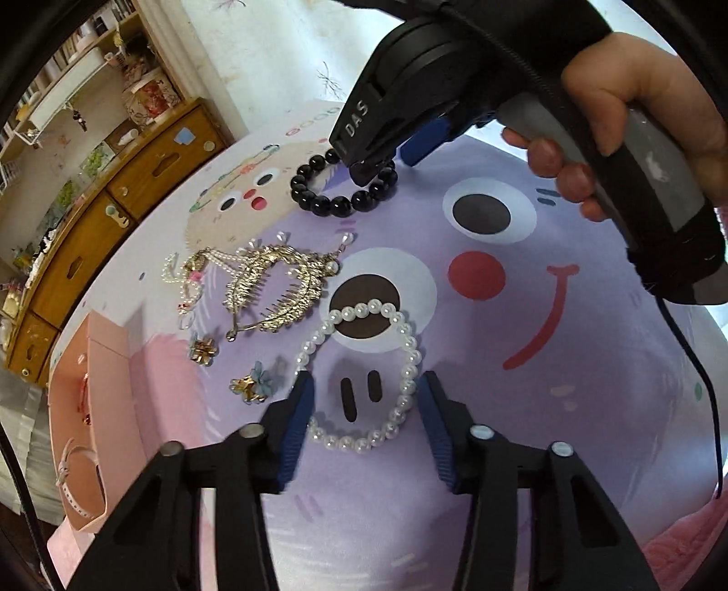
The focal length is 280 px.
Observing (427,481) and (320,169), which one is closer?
(427,481)

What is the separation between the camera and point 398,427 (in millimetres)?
122

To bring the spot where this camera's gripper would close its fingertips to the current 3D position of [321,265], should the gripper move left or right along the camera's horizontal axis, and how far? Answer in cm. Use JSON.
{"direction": "left", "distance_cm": 2.5}

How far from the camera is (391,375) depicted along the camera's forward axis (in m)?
0.134

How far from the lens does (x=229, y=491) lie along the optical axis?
5.1 cm

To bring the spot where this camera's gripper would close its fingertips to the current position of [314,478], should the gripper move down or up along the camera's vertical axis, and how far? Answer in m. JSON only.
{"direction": "down", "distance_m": 0.048}

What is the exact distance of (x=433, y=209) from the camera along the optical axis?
0.178m

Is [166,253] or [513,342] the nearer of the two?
[513,342]

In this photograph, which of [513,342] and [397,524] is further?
[513,342]

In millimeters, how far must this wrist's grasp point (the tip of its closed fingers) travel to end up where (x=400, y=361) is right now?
22

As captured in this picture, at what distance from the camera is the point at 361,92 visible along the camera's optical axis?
0.264ft

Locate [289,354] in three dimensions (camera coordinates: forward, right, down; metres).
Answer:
(0.152, -0.041, 0.026)

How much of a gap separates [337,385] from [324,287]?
0.060m

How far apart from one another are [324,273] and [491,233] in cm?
10.9

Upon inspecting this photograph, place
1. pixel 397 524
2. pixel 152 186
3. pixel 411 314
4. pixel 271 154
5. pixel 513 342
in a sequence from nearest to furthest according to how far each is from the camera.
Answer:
pixel 397 524 → pixel 513 342 → pixel 411 314 → pixel 271 154 → pixel 152 186

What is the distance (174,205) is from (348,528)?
1.292ft

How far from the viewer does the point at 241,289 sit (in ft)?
0.588

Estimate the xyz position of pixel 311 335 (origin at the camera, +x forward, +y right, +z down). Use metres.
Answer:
(0.153, -0.028, 0.015)

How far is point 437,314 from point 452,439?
8.0 cm

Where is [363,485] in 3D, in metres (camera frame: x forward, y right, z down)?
(0.112, 0.000, 0.082)

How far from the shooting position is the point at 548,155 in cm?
7.7

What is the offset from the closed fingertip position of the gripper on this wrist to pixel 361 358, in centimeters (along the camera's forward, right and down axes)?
(1.2, 0.0, -0.9)

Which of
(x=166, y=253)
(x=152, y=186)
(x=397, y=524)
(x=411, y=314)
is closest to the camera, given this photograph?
(x=397, y=524)

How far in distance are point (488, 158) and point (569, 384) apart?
0.186 metres

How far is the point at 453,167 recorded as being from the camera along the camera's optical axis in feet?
0.644

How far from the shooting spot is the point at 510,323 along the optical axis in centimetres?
13.1

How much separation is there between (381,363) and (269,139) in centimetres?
32.8
